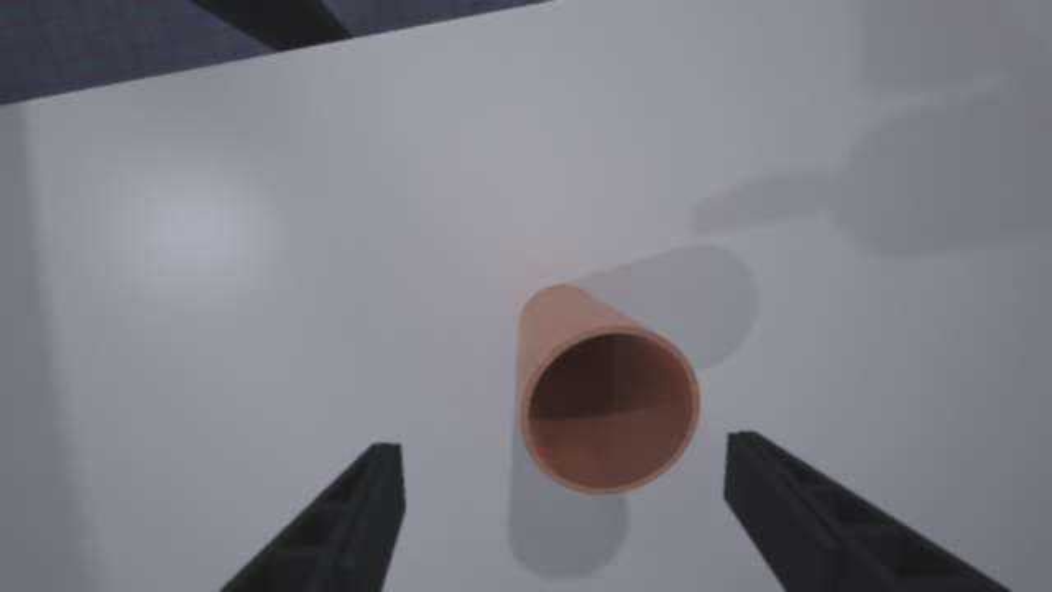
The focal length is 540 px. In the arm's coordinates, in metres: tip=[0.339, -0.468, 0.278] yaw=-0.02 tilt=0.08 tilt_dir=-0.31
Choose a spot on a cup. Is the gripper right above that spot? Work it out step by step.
Cup: pixel (600, 393)
Where the gripper would land: (497, 264)
Error right in the image ≈ 0.049 m
Error up in the image ≈ -0.062 m
Image right, in the arm's axes = (cos(yaw), sin(yaw)) = (cos(-0.02), sin(-0.02)) = (1.000, -0.020)
Image up, in the arm's axes = (-sin(yaw), cos(yaw)) = (0.020, 1.000)
Move = error right × image right + error up × image up = 0.049 × (1.000, -0.020) + (-0.062) × (0.020, 1.000) = (0.048, -0.063) m
New position = tip + move = (0.339, -0.468) + (0.048, -0.063) = (0.387, -0.531) m
Length of the move = √(0.048² + (-0.063)²) = 0.079 m
Lined up (within 0.02 m)? 0.079 ≥ 0.02, so no
